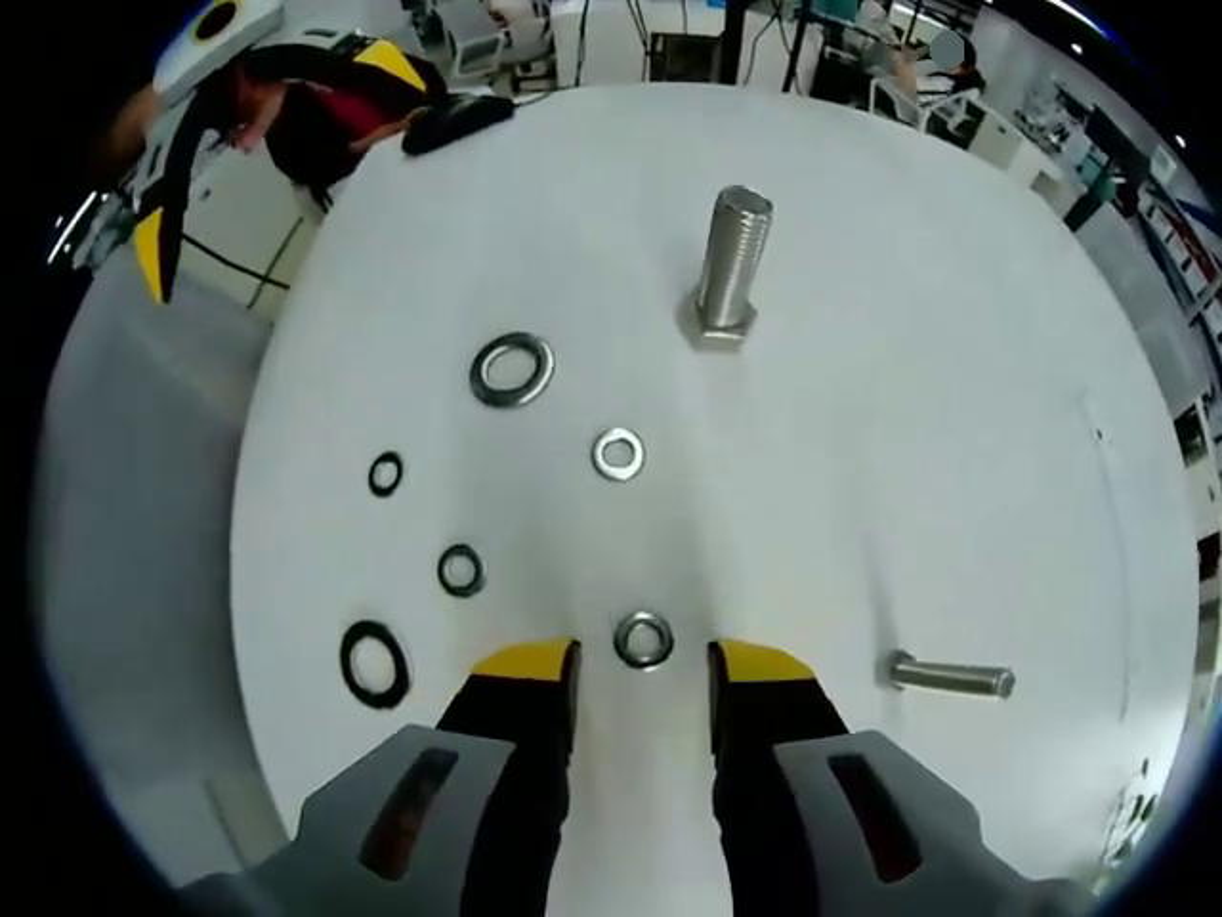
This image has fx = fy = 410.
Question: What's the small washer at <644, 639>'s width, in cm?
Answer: 1.9 cm

